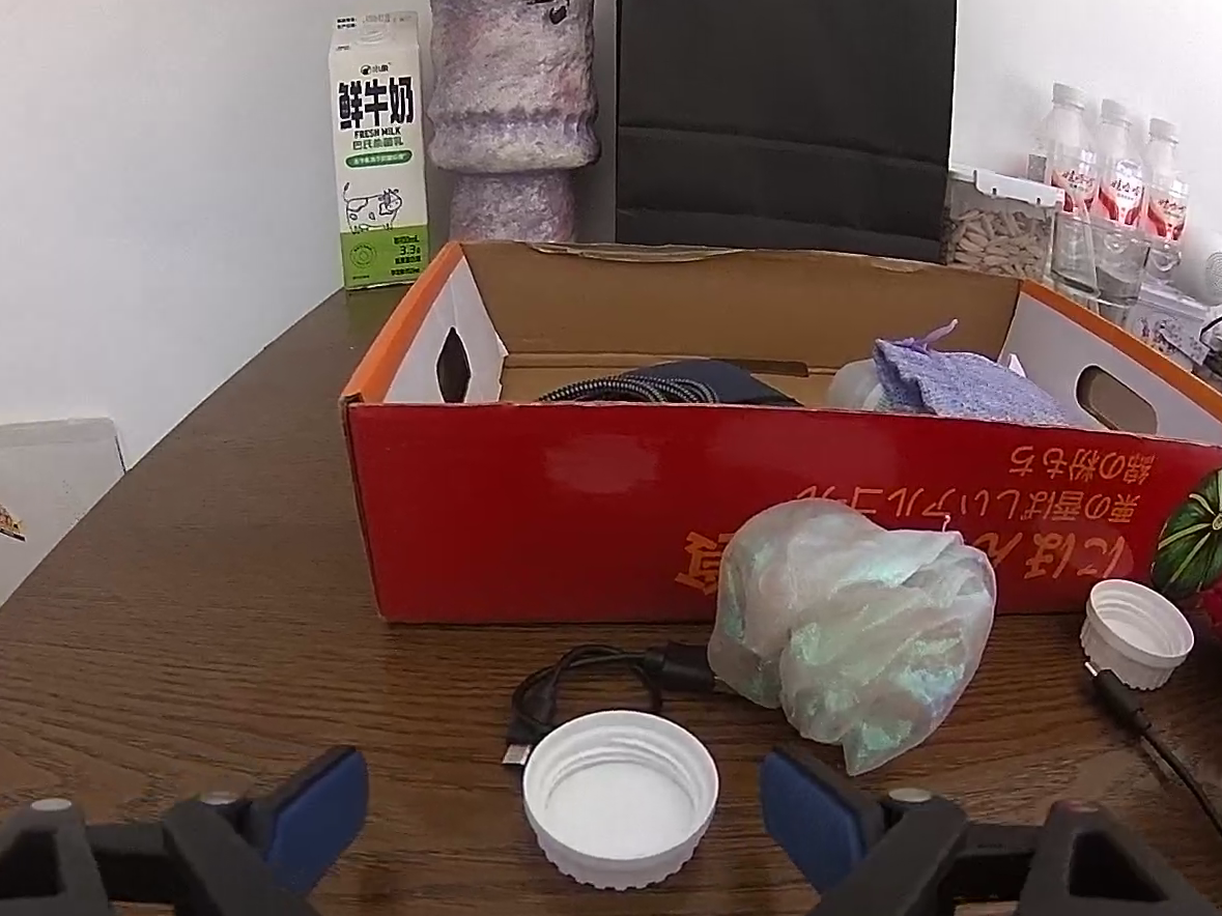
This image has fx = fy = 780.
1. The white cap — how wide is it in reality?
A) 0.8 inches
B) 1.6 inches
B)
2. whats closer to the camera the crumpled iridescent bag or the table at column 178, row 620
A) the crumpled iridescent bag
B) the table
A)
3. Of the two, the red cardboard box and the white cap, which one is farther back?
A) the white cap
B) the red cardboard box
B)
